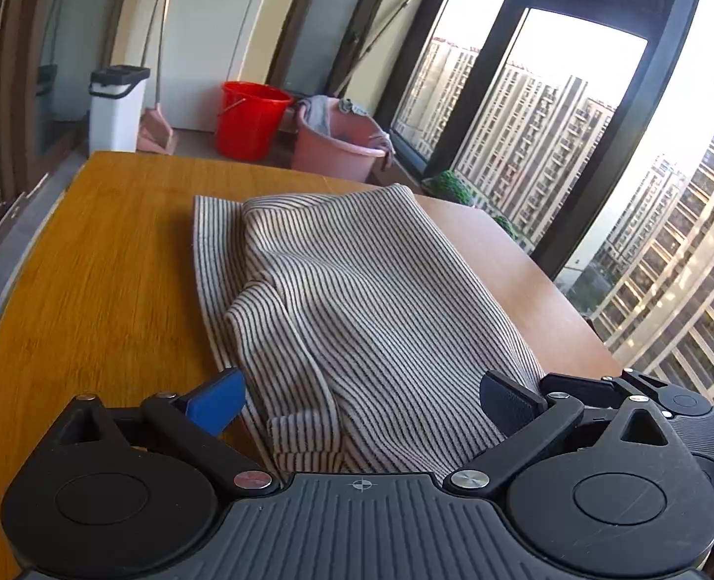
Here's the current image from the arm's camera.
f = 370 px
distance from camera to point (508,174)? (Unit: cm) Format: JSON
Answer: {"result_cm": 116.9}
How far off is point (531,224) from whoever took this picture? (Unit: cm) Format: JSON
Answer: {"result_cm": 106.6}
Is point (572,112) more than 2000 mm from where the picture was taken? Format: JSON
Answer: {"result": false}
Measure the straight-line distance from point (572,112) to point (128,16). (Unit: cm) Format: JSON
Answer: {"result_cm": 189.0}
